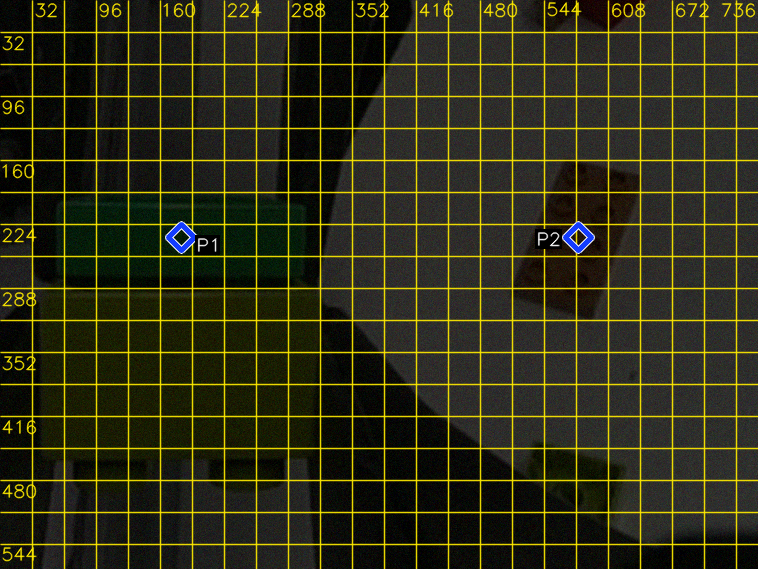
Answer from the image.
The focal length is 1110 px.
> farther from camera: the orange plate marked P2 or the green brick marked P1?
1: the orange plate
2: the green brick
1
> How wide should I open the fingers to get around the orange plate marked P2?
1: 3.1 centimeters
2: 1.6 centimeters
1
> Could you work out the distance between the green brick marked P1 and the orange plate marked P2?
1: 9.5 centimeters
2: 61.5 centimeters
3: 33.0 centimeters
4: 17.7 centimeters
3
